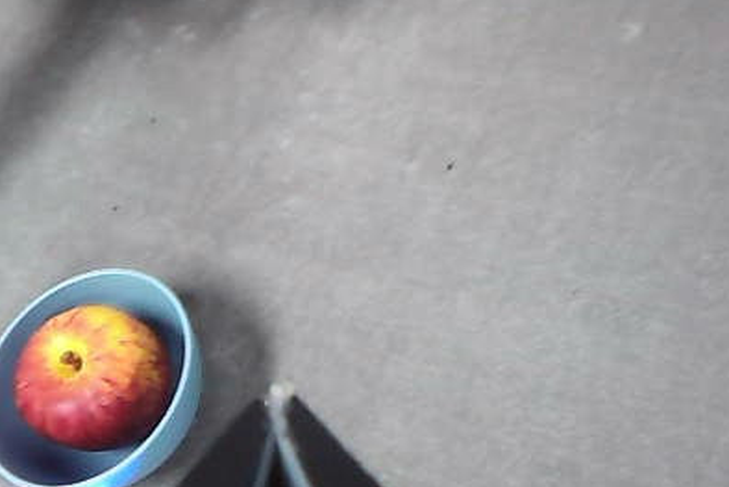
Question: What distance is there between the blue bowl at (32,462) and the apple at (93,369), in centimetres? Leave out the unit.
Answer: 6.2

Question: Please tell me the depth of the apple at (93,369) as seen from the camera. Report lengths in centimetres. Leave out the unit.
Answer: 40.8

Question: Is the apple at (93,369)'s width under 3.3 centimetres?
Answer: No

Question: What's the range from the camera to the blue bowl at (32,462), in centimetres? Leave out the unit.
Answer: 42.4

